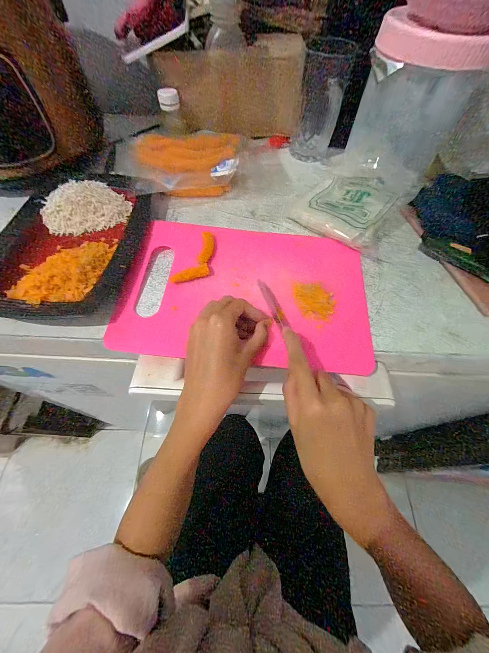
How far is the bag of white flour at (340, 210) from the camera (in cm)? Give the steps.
Edges: (373, 170), (324, 236)
Physical span: about 11.6 cm
Span in the image = sqrt((373 - 324)^2 + (236 - 170)^2) = 82 px
Focal length: about 250 px
Distance = focal length * physical span / span in the image = 250 * 11.6 / 82 = 35.4 cm
